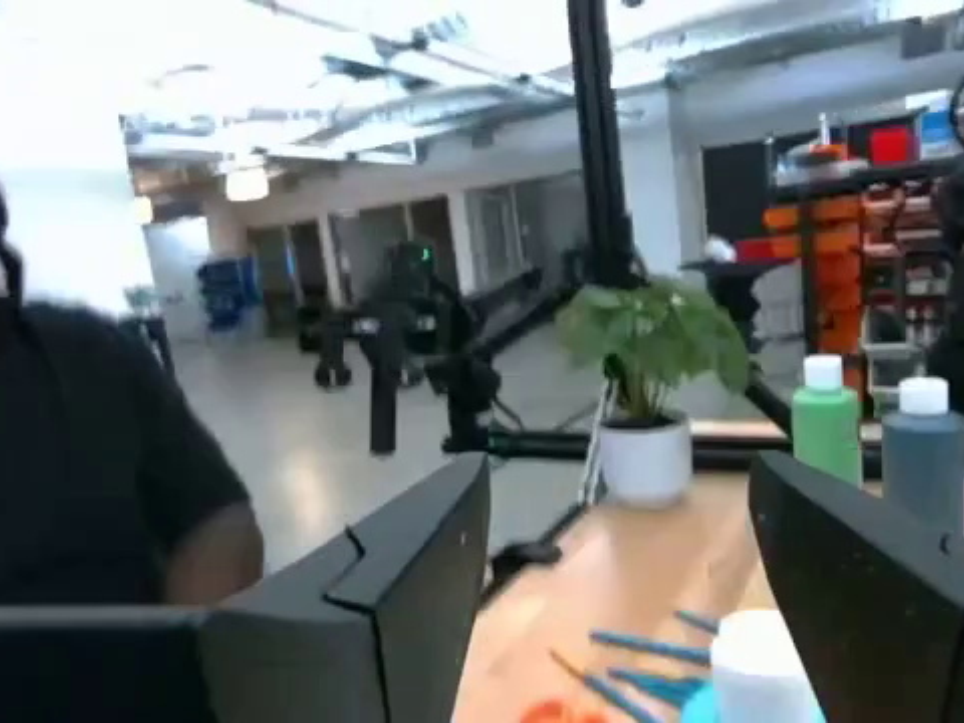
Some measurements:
Q: Would the white cap located at column 924, row 390 be too far for the gripper if its fingertips can move just 78 centimetres? Return a boolean.
A: False
Q: What direction should the gripper shift laterally to get closer to the grey-blue bottle?
A: right
